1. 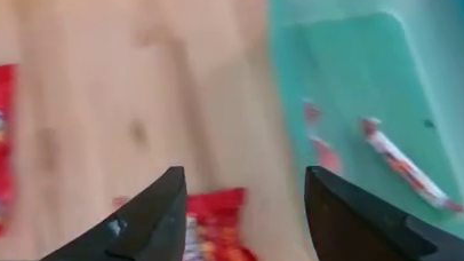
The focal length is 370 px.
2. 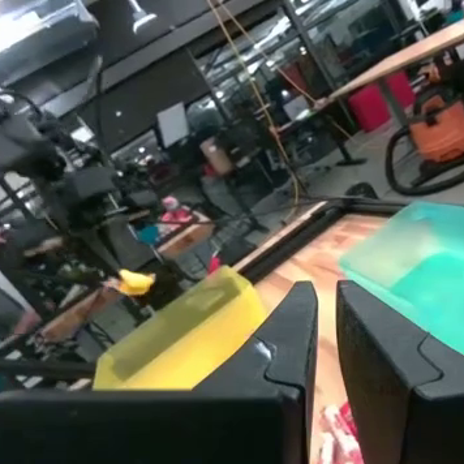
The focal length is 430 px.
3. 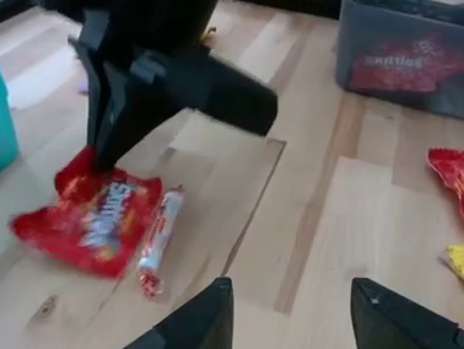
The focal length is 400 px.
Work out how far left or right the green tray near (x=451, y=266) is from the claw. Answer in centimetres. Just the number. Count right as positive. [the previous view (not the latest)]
16.4
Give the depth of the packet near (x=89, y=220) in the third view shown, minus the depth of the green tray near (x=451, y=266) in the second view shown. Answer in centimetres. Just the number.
-22.8
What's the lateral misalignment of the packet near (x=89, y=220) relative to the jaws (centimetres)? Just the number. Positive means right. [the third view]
-11.5
